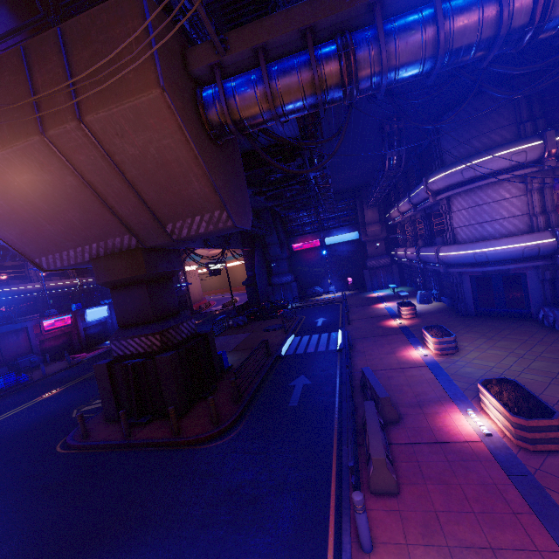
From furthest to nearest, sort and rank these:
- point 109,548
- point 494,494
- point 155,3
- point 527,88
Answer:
point 527,88
point 155,3
point 109,548
point 494,494

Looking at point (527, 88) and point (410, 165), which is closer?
point (527, 88)

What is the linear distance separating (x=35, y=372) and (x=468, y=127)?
38.5m

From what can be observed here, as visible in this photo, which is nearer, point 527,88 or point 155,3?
point 155,3

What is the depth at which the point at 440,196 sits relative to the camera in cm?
1745

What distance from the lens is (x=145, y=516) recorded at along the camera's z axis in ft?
23.9

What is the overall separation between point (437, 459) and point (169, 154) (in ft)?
37.9

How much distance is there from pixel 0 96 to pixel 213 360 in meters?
13.0

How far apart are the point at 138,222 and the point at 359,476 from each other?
36.8ft

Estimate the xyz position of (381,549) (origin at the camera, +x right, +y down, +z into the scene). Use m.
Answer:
(1.90, 5.06, 5.23)

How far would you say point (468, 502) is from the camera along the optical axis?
5.81m

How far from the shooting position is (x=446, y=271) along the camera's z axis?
723 inches

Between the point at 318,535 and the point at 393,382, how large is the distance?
6.78m

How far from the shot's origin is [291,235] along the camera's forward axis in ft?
131

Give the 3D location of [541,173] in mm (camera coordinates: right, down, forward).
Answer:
(13162, -5339, 14062)

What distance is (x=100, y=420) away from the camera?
13031mm

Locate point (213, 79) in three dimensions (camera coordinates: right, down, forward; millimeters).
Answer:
(-2321, -7023, 9836)

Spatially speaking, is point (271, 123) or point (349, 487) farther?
point (271, 123)

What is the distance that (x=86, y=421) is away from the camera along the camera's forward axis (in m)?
13.2

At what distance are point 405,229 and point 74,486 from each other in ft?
110

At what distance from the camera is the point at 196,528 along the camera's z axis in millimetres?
6633

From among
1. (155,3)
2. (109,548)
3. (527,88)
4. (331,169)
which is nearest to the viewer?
(109,548)

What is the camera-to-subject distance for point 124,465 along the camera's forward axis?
9633 millimetres
